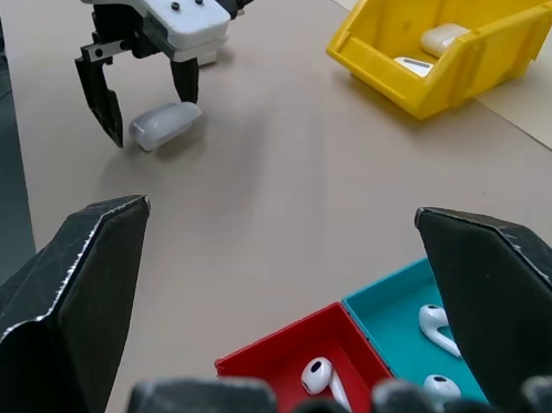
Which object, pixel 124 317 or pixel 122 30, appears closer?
pixel 124 317

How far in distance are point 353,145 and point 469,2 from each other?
23.2cm

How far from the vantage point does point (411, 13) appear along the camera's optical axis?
45.5 cm

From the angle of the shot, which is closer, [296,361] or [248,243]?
[296,361]

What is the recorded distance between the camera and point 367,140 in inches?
14.93

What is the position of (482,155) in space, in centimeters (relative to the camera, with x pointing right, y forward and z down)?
(16.8, 36.4, -4.2)

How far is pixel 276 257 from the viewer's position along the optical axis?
0.967ft

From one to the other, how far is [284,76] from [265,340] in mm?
305

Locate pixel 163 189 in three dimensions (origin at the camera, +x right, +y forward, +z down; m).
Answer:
(-0.088, 0.339, -0.013)

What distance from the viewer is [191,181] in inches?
13.59

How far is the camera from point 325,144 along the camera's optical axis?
37.5cm

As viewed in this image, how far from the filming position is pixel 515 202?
32.9 cm

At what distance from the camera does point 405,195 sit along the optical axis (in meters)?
0.33

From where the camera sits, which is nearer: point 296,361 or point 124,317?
point 124,317

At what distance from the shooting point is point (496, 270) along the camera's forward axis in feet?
0.25

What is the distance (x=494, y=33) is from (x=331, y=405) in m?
0.39

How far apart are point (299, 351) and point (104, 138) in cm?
26.0
